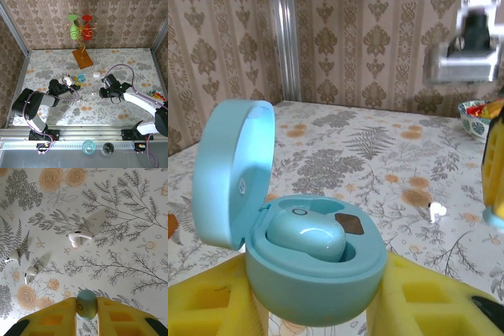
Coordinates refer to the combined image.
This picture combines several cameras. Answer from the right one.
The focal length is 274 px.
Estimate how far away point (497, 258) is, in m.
0.271
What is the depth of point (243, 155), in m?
0.088
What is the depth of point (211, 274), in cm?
7.2
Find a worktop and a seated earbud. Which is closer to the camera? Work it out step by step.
Worktop: at (394, 150), depth ≈ 49.1 cm
Seated earbud: at (304, 235), depth ≈ 6.7 cm
Compare the depths: 6.7 < 49.1
Closer to the camera: seated earbud
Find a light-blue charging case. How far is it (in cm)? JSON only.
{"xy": [317, 276], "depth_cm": 5.9}
